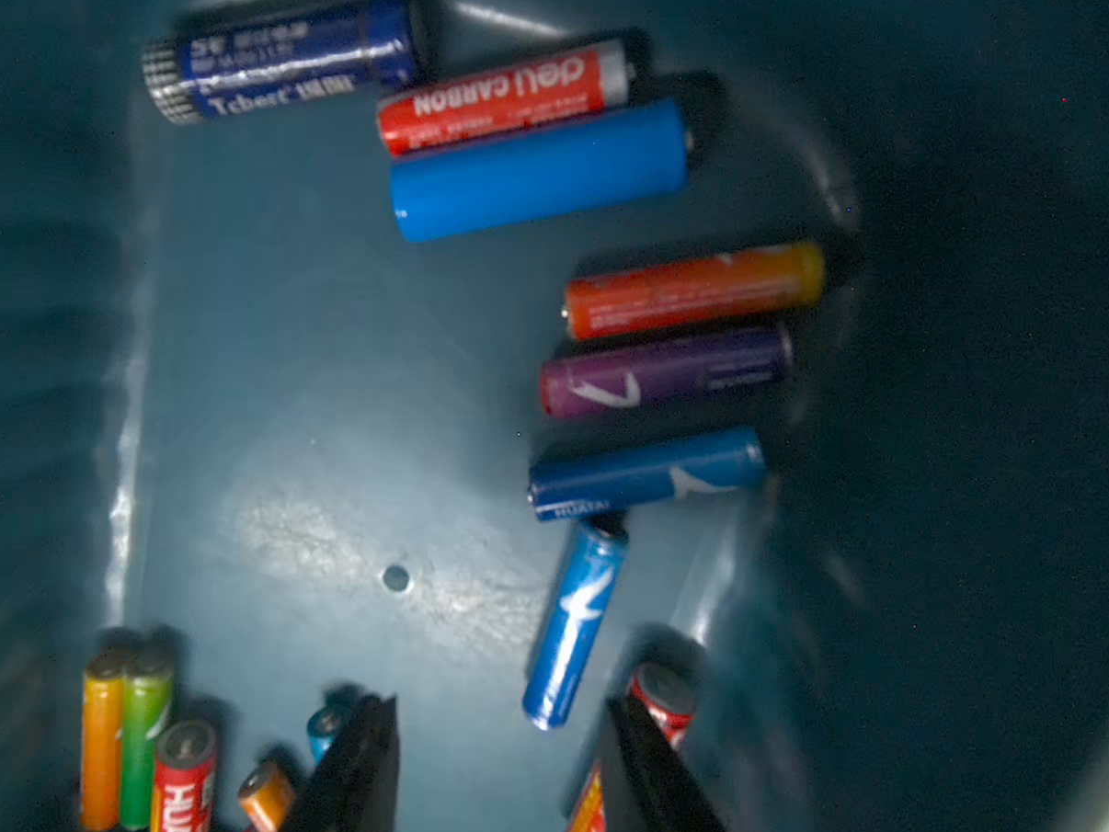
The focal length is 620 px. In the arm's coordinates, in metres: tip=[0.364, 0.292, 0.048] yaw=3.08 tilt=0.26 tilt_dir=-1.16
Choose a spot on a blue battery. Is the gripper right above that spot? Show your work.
Blue battery: pixel (573, 621)
Where the gripper would land: (509, 593)
Error right in the picture: about 0.013 m
Error up in the picture: about -0.002 m
Picture right, in the arm's axes = (cos(yaw), sin(yaw)) = (cos(3.08), sin(3.08)) = (-0.998, 0.062)
Picture up, in the arm's axes = (-sin(yaw), cos(yaw)) = (-0.062, -0.998)
Move = error right * picture right + error up * picture up = 0.013 * (-0.998, 0.062) + (-0.002) * (-0.062, -0.998) = (-0.013, 0.003) m
New position = tip + move = (0.364, 0.292) + (-0.013, 0.003) = (0.351, 0.295) m
Distance to move = sqrt((-0.013)^2 + 0.003^2) = 0.013 m
Lined up (within 0.02 m)? 0.013 < 0.02, so yes
